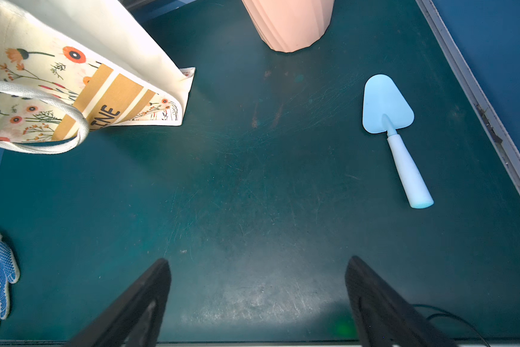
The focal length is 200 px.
1. Should you shift left or right to be lined up with the ribbed peach flowerpot seen at (290, 12)? Return JSON.
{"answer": "right"}
2. Should you shift left or right to be lined up with the pale blue trowel seen at (388, 112)? Return JSON.
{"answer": "right"}
3. Should you shift left or right to be lined up with the bag seen at (68, 72)? Return JSON.
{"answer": "left"}
4. What forward advance puts the fingertips level with the bag seen at (68, 72)? I need it in centimetres. Return JSON.
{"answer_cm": 26.5}
